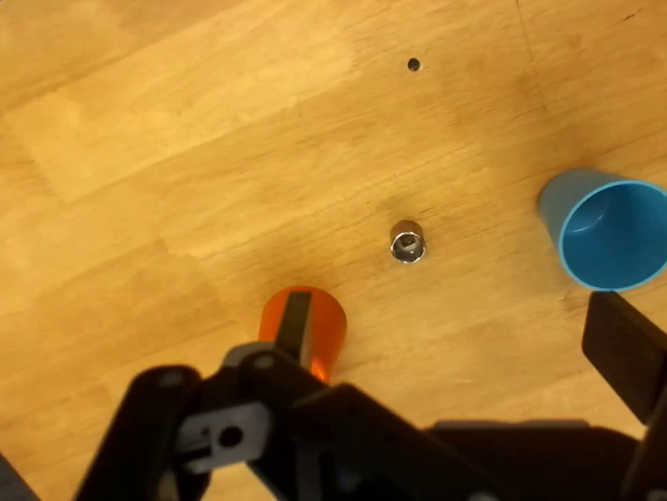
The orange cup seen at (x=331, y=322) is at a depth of 0.418 metres.
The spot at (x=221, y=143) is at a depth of 0.408 metres.
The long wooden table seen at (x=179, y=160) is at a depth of 0.416 metres.
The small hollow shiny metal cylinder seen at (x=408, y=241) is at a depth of 0.408 metres.
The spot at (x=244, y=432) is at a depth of 0.115 metres.
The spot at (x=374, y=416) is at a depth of 0.089 metres.
